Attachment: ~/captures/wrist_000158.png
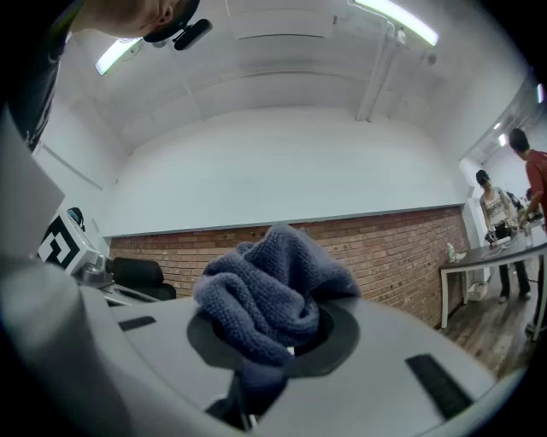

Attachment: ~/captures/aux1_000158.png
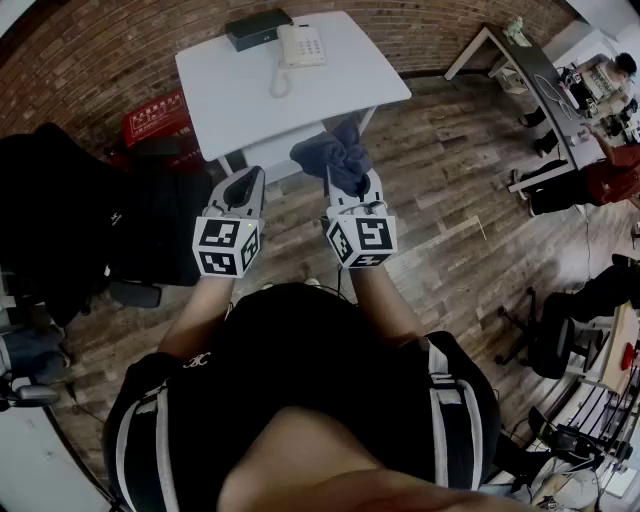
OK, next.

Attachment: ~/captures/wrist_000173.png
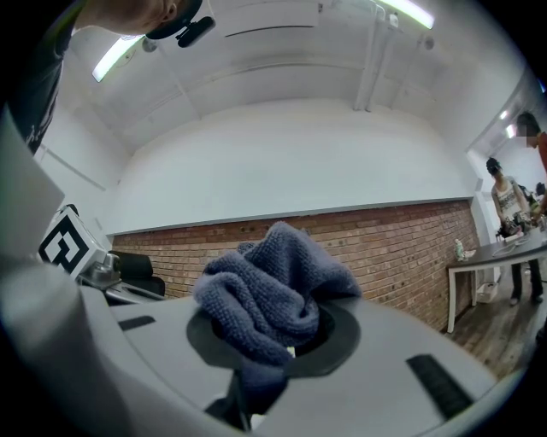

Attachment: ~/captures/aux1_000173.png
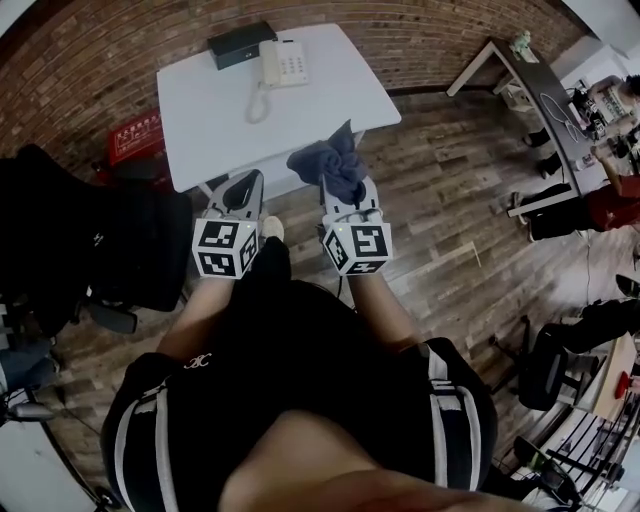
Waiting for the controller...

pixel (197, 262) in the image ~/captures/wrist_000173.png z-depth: 37 inches
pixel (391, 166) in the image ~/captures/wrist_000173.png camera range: 36 inches
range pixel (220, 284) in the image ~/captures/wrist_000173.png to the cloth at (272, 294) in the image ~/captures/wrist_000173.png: 1 inch
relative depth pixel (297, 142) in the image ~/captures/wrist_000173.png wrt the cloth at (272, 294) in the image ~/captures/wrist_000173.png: 40 inches
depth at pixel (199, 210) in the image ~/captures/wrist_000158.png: 39 inches
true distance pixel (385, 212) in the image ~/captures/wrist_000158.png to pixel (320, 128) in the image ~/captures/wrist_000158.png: 45 inches
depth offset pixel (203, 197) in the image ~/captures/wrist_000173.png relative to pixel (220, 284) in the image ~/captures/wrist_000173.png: 36 inches
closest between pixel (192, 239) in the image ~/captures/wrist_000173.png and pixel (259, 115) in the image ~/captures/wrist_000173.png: pixel (192, 239) in the image ~/captures/wrist_000173.png
